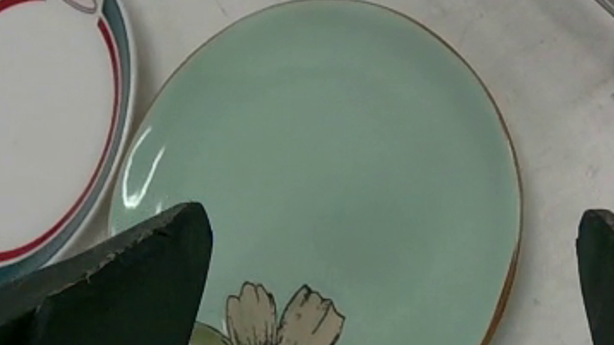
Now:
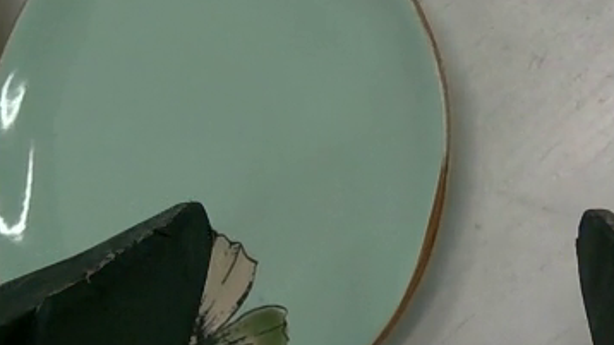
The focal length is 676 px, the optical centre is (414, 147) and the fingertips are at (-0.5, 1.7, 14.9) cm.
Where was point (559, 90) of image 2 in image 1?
[610, 195]
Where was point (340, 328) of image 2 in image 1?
out of view
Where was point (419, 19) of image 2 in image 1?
[502, 129]
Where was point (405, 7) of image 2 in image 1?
[490, 118]
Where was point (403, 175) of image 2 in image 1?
[479, 254]
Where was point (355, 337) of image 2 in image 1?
out of view
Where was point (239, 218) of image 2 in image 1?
[329, 279]
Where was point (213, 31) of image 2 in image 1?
[321, 123]
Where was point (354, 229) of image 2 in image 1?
[431, 296]
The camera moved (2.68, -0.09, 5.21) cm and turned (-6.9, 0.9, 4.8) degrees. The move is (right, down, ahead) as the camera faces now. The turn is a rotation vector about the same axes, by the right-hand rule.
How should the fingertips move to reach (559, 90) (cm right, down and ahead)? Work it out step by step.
Match in image 1: (610, 195)
Lens distortion: small
Corrected for the turn = (610, 195) rotated by (6.9, -0.9, -4.8) degrees = (598, 97)
Shift in x = 598 - 559 = 39 px
Pixels from centre = 598 - 414 = 184 px
Depth = (focal length * move right - pixels from centre * move ahead) / shift = (676 * 2.68 - 184 * 5.21) / 39 = (1811.68 - 958.64) / 39 = 853.04 / 39 = 21.9 cm
Right of the camera = (x - centre x) * depth / focal length = (559 - 414) * 21.9 / 676 = 4.7 cm
Down from the camera = (y - centre y) * depth / focal length = (90 - 147) * 21.9 / 676 = -1.8 cm
Offset = (right, down, depth) - fingertips = (4.7, -1.8, 21.9) - (-0.5, 1.7, 14.9) = (5.2, -3.5, 7.0) cm
Between the fingers? no
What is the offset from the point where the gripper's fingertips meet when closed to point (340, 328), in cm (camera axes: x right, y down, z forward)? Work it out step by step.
Match in image 1: out of view, so can't triangulate
Depth ≈ 22.0 cm
Right of the camera = (x - centre x) * depth / focal length = (340 - 414) * 22.0 / 676 = -2.4 cm
Down from the camera = (y - centre y) * depth / focal length = (328 - 147) * 22.0 / 676 = 5.9 cm
Offset = (right, down, depth) - fingertips = (-2.4, 5.9, 22.0) - (-0.5, 1.7, 14.9) = (-1.9, 4.2, 7.1) cm
Between the fingers? no
